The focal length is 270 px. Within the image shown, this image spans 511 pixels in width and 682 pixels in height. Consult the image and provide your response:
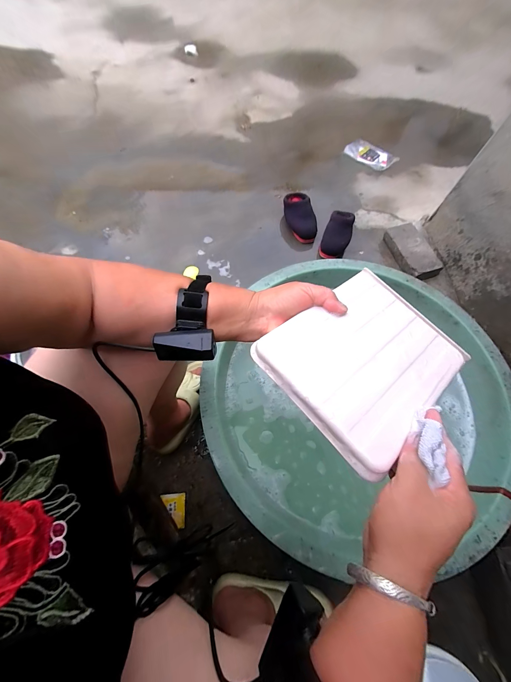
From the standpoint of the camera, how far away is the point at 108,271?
1.050ft

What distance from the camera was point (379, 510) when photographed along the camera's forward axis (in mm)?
232

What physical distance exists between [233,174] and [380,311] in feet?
3.926

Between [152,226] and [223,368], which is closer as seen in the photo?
[223,368]

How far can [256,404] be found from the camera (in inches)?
27.27

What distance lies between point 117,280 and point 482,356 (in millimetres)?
824

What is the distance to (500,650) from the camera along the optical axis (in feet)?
1.861

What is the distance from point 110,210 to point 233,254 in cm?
52.5

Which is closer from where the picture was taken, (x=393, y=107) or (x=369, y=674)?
(x=369, y=674)

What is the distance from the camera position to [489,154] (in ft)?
2.636

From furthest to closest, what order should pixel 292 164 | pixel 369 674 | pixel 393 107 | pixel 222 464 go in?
pixel 393 107, pixel 292 164, pixel 222 464, pixel 369 674

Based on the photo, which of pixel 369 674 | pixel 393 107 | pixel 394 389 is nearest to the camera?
pixel 369 674

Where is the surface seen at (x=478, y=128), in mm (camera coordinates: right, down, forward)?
(1164, -1106, 1432)

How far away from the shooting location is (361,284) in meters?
0.387

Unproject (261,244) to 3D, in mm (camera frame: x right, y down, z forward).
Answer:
(26, -386, 1103)

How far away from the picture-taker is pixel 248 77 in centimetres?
162.1

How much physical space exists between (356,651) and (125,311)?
360 millimetres

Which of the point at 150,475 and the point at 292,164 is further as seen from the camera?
the point at 292,164

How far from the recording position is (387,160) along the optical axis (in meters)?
1.342

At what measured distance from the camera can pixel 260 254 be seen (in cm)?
110.6

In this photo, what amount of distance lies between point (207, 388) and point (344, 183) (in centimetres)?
118.7

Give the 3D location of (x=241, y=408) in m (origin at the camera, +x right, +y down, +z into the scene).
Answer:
(-0.034, 0.168, 0.688)

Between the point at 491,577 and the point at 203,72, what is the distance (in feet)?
8.898
